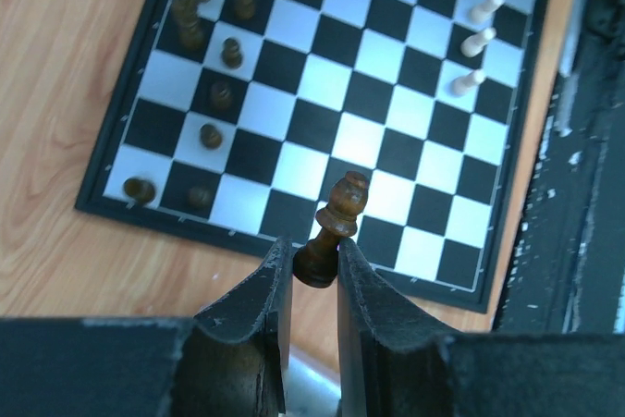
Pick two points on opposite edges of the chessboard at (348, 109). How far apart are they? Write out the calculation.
Physical size ≈ 31.6 cm
Opposite edges: (124, 65), (519, 143)
Apparent size = √((519 − 124)² + (143 − 65)²) = 403 px
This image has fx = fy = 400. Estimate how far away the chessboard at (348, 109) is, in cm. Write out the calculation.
Distance from the camera = focal length × physical size / apparent size = 400 × 31.6 / 403 = 31.4 cm
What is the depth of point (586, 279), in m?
0.368
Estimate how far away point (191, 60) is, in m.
0.286
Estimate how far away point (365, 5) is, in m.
0.318
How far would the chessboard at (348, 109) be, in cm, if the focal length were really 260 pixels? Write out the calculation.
Distance from the camera = focal length × physical size / apparent size = 260 × 31.6 / 403 = 20.4 cm
